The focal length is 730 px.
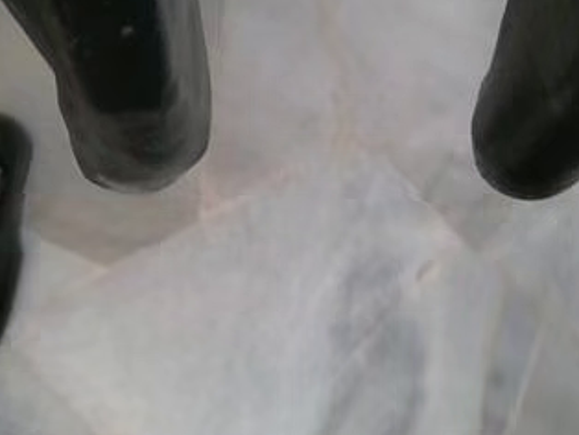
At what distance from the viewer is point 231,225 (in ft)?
1.99

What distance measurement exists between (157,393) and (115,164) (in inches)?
20.63

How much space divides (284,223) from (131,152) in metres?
0.53

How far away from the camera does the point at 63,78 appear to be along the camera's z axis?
0.07m

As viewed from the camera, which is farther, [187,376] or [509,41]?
[187,376]

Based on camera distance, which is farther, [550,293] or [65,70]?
[550,293]

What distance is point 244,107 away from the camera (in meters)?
0.62

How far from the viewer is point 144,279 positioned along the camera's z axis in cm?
58.9

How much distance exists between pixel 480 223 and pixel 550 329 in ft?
0.37

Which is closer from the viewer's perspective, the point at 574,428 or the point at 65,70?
the point at 65,70

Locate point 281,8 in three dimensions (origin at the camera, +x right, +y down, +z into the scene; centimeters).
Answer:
(-0.7, -18.4, 63.1)

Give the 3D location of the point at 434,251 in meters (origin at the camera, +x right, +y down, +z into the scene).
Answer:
(0.127, 0.030, 0.644)

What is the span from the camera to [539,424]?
653mm

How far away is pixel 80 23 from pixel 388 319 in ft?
1.93

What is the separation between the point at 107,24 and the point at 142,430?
21.97 inches

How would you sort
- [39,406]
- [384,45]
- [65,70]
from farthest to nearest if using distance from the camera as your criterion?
[384,45] > [39,406] > [65,70]

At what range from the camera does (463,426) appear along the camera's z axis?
63.8 centimetres

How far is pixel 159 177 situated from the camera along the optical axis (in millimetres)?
93

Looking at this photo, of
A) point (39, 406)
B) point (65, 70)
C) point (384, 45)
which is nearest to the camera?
point (65, 70)

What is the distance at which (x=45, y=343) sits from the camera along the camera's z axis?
0.57 metres

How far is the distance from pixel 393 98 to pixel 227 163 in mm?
162

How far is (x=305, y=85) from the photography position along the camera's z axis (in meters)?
0.63

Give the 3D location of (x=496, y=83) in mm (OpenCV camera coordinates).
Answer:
(27, -17, 93)
